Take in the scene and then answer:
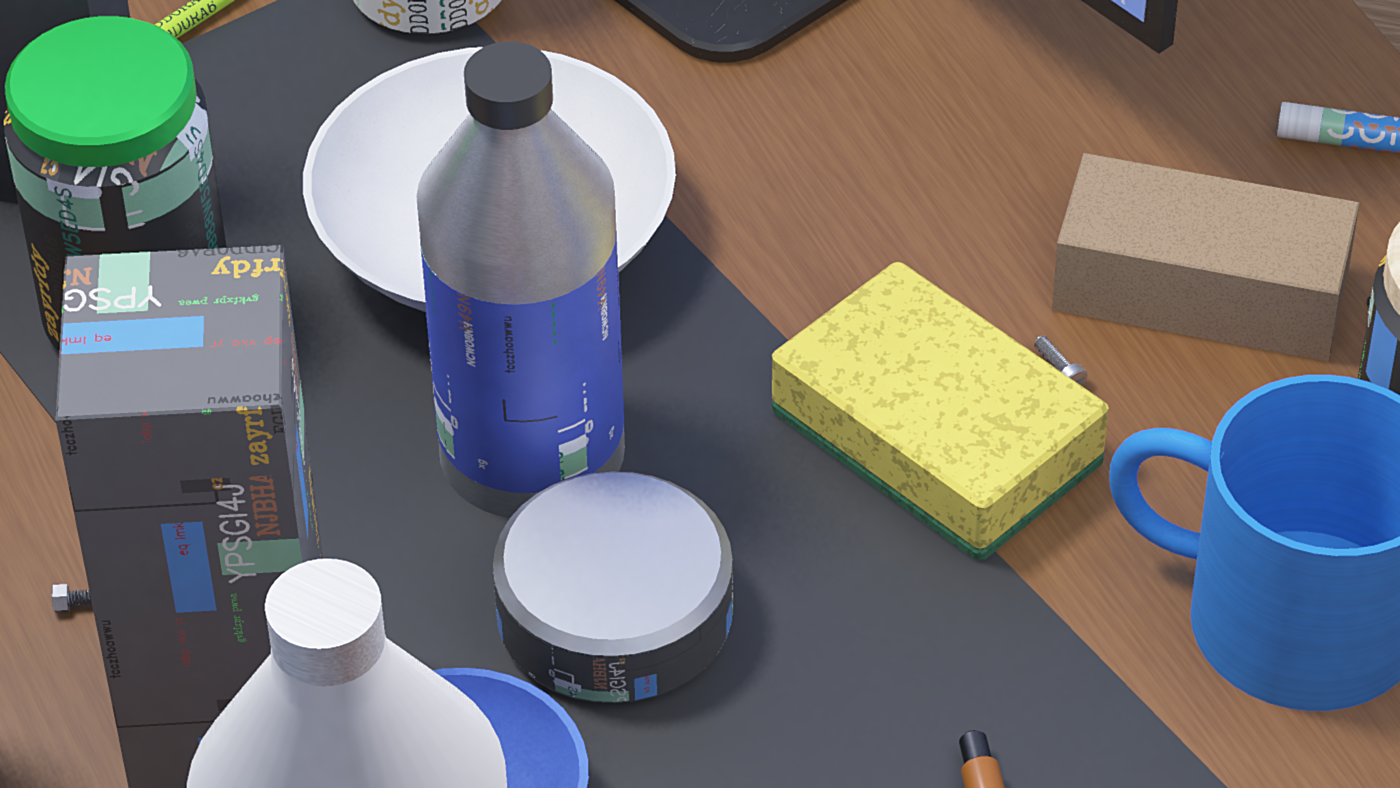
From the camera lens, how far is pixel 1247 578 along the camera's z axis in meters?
1.350

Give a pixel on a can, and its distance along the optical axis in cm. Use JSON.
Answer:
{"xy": [613, 587], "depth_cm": 138.1}

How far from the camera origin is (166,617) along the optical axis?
4.231 feet

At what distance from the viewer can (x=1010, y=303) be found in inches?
59.88

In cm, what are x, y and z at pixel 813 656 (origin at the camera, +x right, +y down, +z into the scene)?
(4.1, 9.4, 140.4)

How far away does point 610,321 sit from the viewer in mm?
1400

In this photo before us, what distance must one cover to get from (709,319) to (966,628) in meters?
0.179

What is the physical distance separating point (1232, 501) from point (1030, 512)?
11.8 cm

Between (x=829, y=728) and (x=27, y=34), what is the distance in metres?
0.407

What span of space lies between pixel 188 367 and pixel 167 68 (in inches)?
9.08

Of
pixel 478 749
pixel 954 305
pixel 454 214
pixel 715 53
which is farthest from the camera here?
pixel 715 53

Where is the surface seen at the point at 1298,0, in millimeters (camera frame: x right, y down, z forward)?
(249, -164, 1636)

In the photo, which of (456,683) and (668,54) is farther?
(668,54)

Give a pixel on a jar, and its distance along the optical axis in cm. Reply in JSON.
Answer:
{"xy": [108, 149], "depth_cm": 140.8}

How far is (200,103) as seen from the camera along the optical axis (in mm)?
1442

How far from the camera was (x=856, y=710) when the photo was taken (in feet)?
4.550

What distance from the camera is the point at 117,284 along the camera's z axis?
1254mm

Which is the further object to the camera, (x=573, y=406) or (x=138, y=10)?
(x=138, y=10)

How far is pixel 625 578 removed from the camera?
1.383 m
